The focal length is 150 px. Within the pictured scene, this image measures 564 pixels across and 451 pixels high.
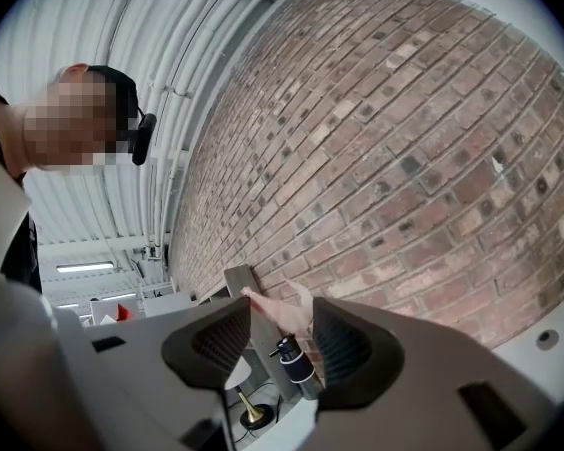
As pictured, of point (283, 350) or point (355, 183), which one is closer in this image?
point (355, 183)

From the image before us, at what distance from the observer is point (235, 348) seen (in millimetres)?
71

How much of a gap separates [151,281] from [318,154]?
503.5cm

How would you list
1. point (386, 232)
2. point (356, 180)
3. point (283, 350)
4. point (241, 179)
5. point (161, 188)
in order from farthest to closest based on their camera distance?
point (161, 188)
point (241, 179)
point (283, 350)
point (356, 180)
point (386, 232)

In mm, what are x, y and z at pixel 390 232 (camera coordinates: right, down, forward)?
(253, 16, 310)

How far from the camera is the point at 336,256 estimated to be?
40.7 centimetres

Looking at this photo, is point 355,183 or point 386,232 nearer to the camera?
point 386,232

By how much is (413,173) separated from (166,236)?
318.6cm

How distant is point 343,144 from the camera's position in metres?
0.366

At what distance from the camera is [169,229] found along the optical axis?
2.206m

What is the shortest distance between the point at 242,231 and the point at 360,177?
1.800 feet

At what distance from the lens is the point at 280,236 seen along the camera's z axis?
544mm

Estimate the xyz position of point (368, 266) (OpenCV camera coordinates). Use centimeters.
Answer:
(22.0, 10.4, 34.8)

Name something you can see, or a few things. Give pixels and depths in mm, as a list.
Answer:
- shrimp (284,310): 106 mm

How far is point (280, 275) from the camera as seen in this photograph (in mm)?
559

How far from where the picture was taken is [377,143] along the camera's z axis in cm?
30.8

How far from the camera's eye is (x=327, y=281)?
16.89 inches

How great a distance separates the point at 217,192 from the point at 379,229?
85.3 centimetres
